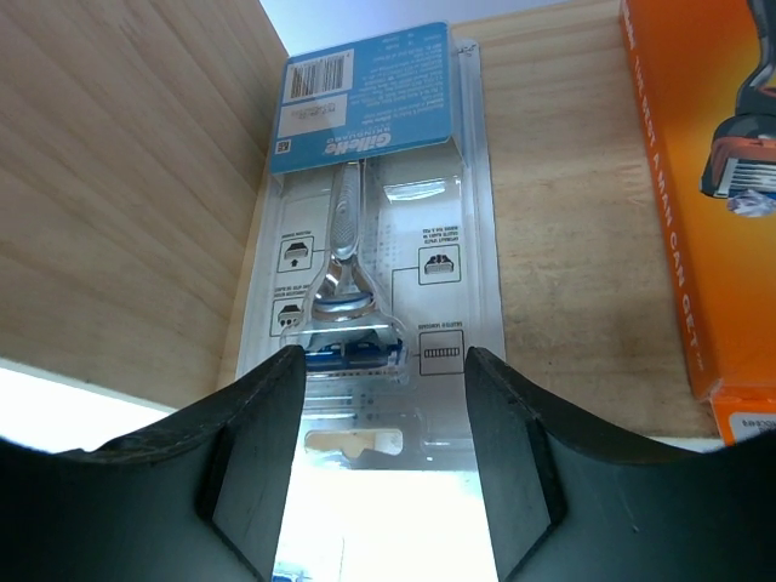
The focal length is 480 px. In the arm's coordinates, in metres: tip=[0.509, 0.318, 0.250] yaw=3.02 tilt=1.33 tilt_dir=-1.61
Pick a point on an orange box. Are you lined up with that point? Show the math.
Orange box: pixel (701, 55)
Going straight down, the gripper lands at: (399, 371)
Error right in the image ≈ 0.118 m
Error up in the image ≈ 0.100 m
Image right, in the arm's axes = (cos(yaw), sin(yaw)) = (cos(3.02), sin(3.02)) = (-0.993, 0.121)
Image up, in the arm's axes = (-sin(yaw), cos(yaw)) = (-0.121, -0.993)
Move = error right * image right + error up * image up = 0.118 * (-0.993, 0.121) + 0.100 * (-0.121, -0.993) = (-0.129, -0.085) m
New position = tip + move = (0.509, 0.318) + (-0.129, -0.085) = (0.380, 0.233) m
Distance to move = sqrt((-0.129)^2 + (-0.085)^2) = 0.154 m
Lined up (within 0.02 m)? 0.154 >= 0.02, so no
